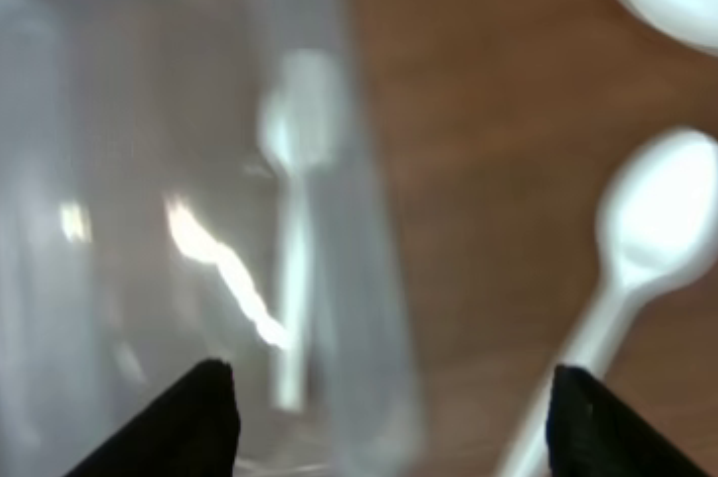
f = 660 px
Horizontally speaking, is the white spoon handle located at (609, 314) between the white plastic utensil located at (300, 122) and the right edge of the image?
A) no
B) yes
-> B
If this photo were flipped horizontally, left to right, would the white plastic utensil located at (300, 122) be on the right or left side of the white spoon handle located at (609, 314)?
A) right
B) left
-> A
Turn the image a quarter turn counterclockwise. Which of the white spoon handle located at (609, 314) or the white plastic utensil located at (300, 122) would then be further right?
A) the white plastic utensil
B) the white spoon handle
-> B
